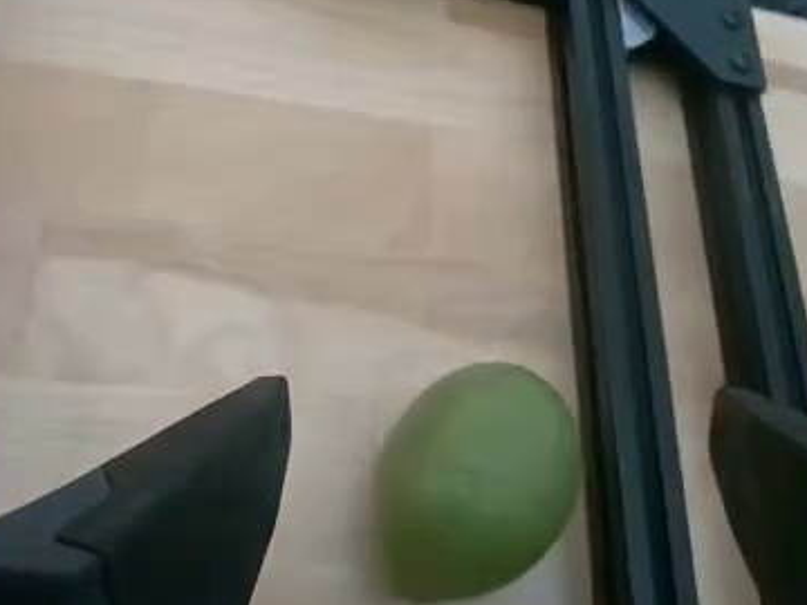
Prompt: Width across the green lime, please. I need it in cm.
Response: Looks like 5 centimetres.

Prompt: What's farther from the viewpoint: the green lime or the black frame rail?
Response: Farther: the black frame rail

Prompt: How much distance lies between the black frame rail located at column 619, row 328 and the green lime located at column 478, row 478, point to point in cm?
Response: Around 8 centimetres, point to point.

